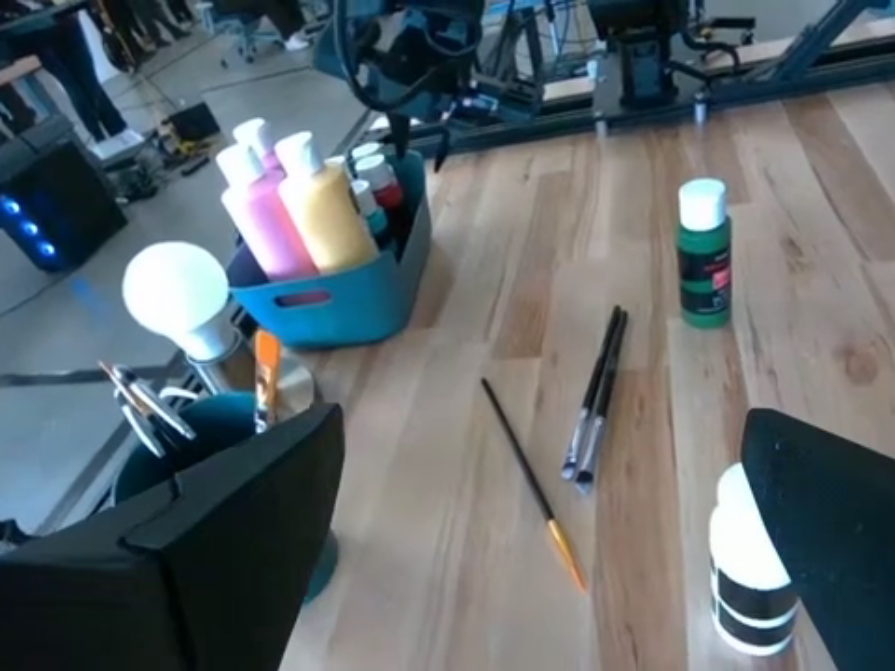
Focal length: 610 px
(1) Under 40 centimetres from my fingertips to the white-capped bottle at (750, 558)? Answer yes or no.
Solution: yes
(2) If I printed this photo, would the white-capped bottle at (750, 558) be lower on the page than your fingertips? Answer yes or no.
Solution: yes
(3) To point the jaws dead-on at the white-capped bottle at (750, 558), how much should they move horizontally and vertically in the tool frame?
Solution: 8.2 centimetres to the right, 9.1 centimetres down
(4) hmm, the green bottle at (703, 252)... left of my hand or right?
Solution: right
